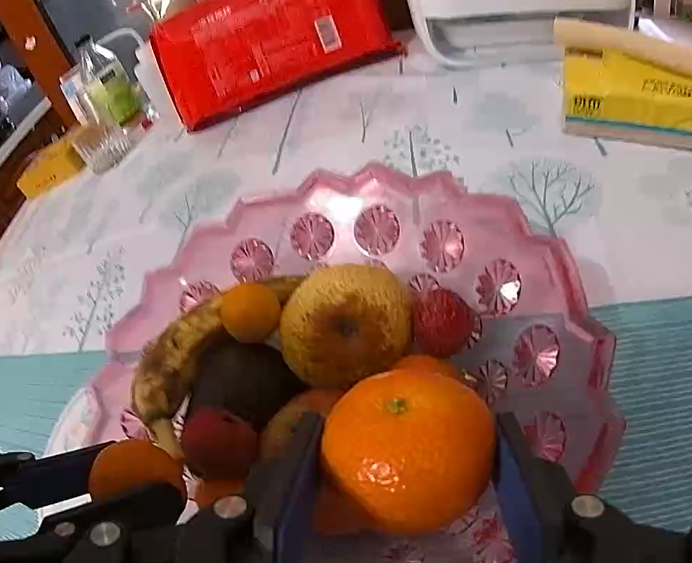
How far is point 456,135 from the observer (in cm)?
37.4

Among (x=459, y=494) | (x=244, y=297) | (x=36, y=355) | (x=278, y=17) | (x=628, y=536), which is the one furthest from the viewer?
(x=278, y=17)

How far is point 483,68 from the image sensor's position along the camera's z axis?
1.443 ft

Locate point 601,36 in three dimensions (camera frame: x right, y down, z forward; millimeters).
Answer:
(206, -215, 281)

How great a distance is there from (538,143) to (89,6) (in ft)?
2.650

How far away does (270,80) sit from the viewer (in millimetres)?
500

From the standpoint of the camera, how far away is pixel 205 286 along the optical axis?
0.278 m

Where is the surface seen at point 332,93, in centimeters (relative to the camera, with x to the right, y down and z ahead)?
(-2.2, -22.8, 49.6)

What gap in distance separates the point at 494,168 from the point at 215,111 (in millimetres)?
367

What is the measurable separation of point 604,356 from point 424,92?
14.68 inches

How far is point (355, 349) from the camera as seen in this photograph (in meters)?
0.205

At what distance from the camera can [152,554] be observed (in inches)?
2.66

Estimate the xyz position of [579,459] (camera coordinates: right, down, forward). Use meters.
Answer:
(0.085, 0.066, 0.135)

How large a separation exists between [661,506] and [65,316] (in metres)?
0.536

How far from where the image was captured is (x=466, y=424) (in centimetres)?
9.7

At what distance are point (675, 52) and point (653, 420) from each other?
0.302 metres

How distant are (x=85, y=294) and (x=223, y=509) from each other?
1.407 ft

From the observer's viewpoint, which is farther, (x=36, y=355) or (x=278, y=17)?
(x=278, y=17)

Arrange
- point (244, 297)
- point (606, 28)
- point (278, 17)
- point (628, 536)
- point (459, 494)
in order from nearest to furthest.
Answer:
1. point (628, 536)
2. point (459, 494)
3. point (244, 297)
4. point (606, 28)
5. point (278, 17)

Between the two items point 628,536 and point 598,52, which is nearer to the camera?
point 628,536

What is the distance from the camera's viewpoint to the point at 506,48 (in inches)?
16.69

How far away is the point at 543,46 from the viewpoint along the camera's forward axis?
0.410 m

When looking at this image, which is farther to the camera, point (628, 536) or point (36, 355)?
point (36, 355)
